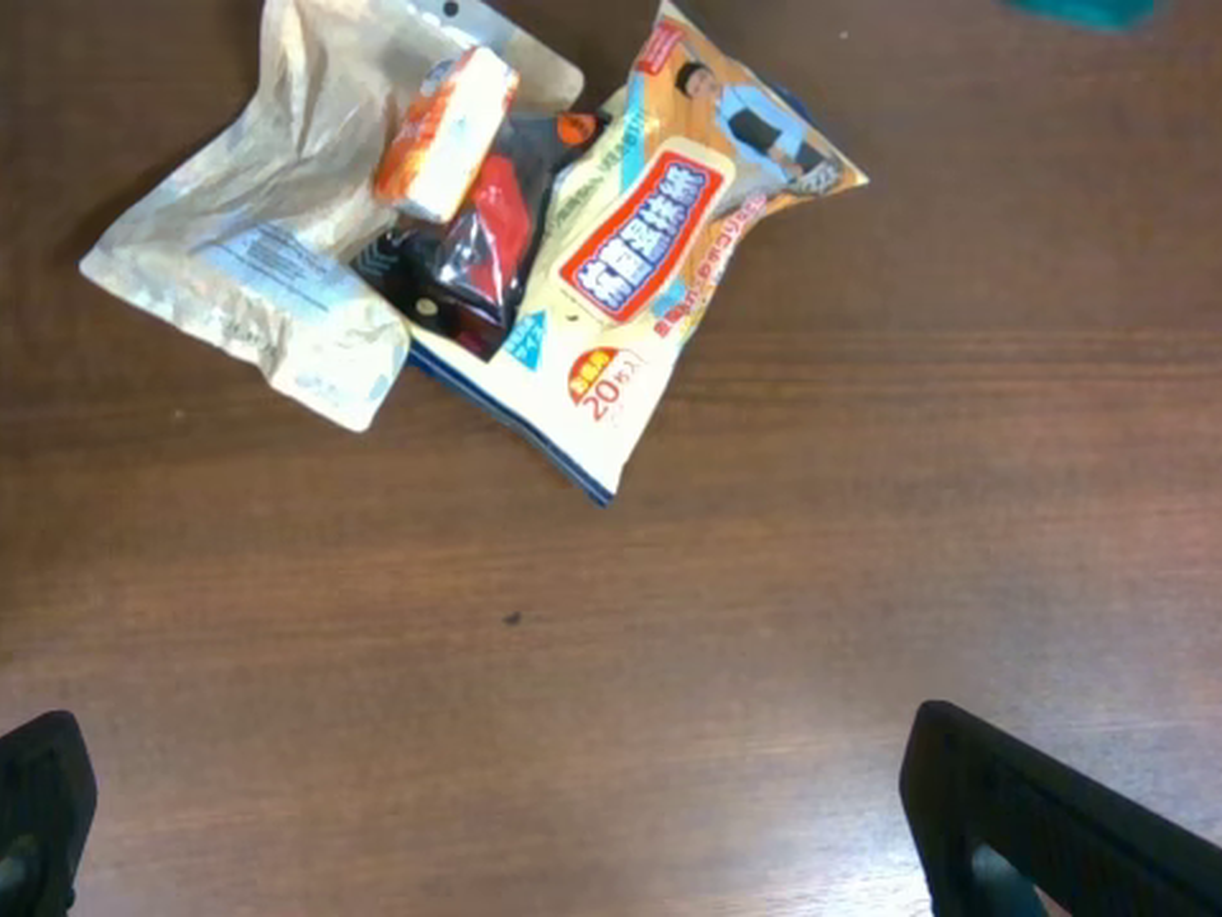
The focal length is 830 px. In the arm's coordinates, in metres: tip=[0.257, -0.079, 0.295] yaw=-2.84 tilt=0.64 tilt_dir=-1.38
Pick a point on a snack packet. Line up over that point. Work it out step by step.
Snack packet: pixel (668, 243)
Going straight down, the gripper lands at: (451, 641)
Error right in the picture ≈ 0.097 m
Error up in the picture ≈ 0.185 m
Picture right, in the arm's axes = (cos(yaw), sin(yaw)) = (cos(-2.84), sin(-2.84)) = (-0.955, -0.297)
Picture up, in the arm's axes = (-sin(yaw), cos(yaw)) = (0.297, -0.955)
Move = error right × picture right + error up × picture up = 0.097 × (-0.955, -0.297) + 0.185 × (0.297, -0.955) = (-0.038, -0.205) m
Target = tip + move = (0.257, -0.079) + (-0.038, -0.205) = (0.219, -0.284) m
Length of the move = √((-0.038)² + (-0.205)²) = 0.208 m
Lined up already (within 0.02 m)? 0.208 ≥ 0.02, so no
